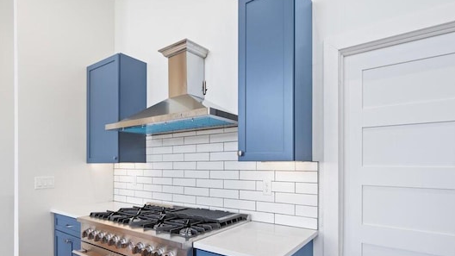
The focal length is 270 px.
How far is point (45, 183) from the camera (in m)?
2.76
